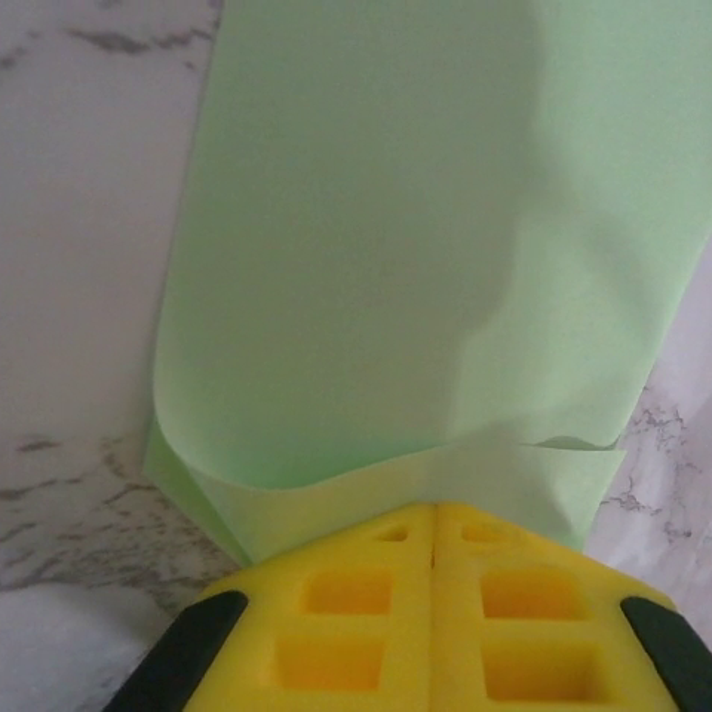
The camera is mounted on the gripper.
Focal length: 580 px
fingertips to the green sheet at x=453, y=200:
right: 2 mm, then up: 54 mm, then forward: 2 mm
